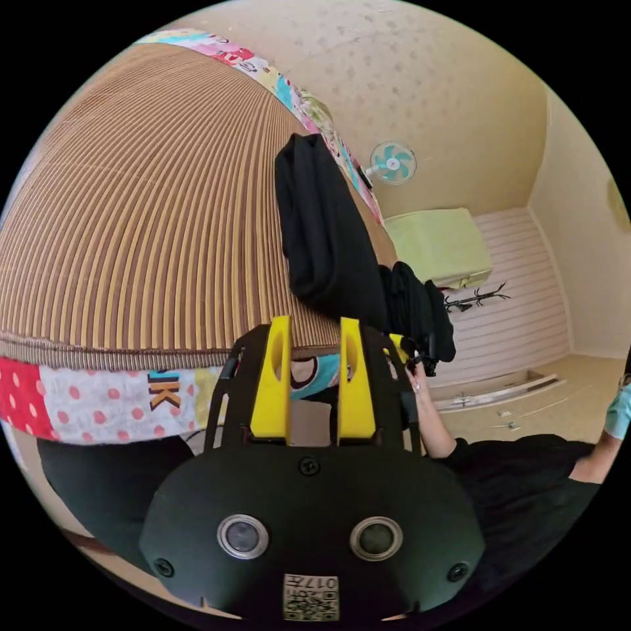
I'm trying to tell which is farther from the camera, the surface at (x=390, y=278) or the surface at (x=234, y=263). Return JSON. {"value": "surface at (x=390, y=278)"}
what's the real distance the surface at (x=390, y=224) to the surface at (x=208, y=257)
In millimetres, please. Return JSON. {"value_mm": 2549}
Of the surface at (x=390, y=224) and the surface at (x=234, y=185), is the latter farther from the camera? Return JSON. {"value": false}
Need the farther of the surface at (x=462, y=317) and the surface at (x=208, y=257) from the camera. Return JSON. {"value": "surface at (x=462, y=317)"}
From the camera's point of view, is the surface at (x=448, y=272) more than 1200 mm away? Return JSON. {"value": true}
